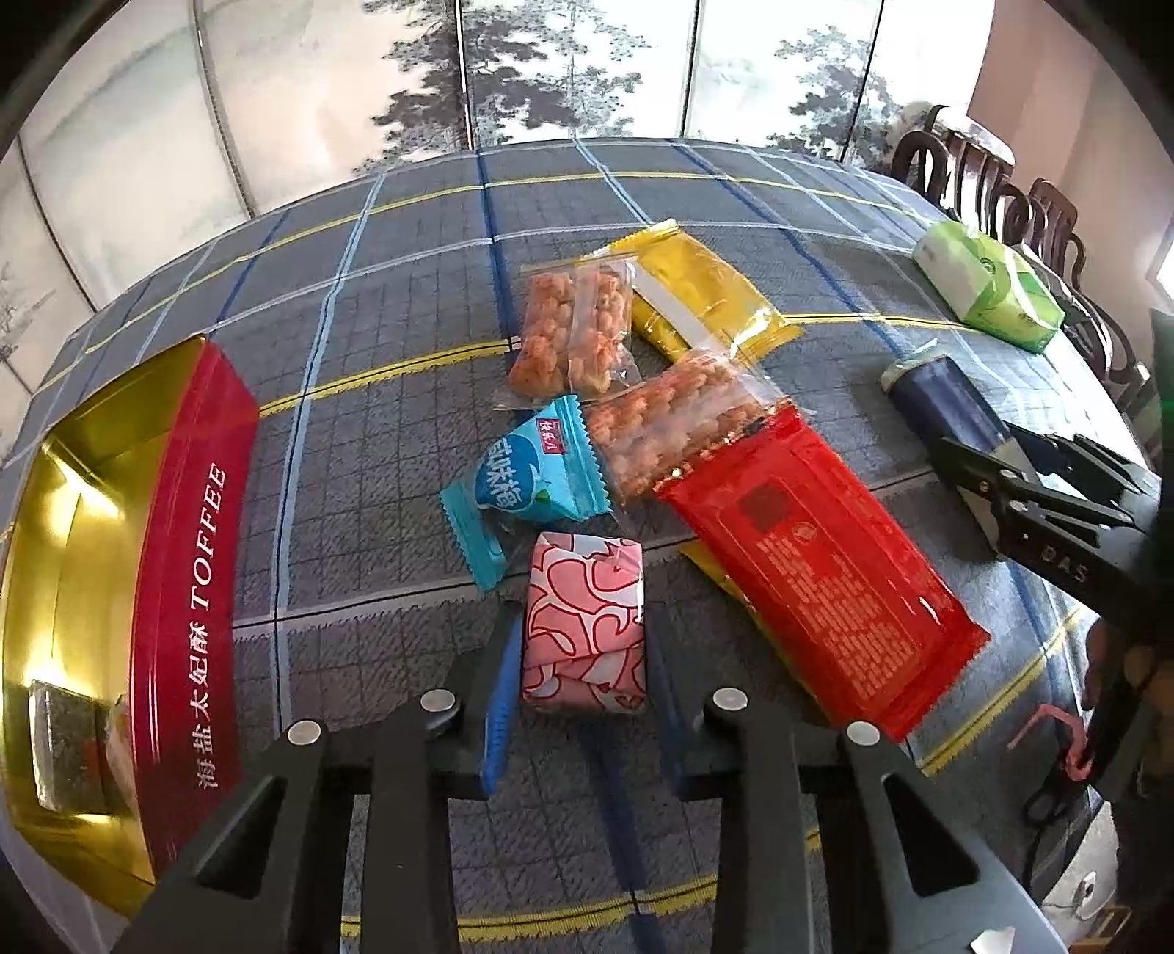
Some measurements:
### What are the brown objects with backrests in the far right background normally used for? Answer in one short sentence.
They are chairs, normally used for sitting on.

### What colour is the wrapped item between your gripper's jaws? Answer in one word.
Pink

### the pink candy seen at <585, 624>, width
1.2 inches

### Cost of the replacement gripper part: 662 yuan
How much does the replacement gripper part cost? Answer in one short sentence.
The replacement gripper part costs 662 yuan.

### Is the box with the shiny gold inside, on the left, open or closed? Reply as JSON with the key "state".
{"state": "open"}

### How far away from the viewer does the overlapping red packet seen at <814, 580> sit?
4.4 inches

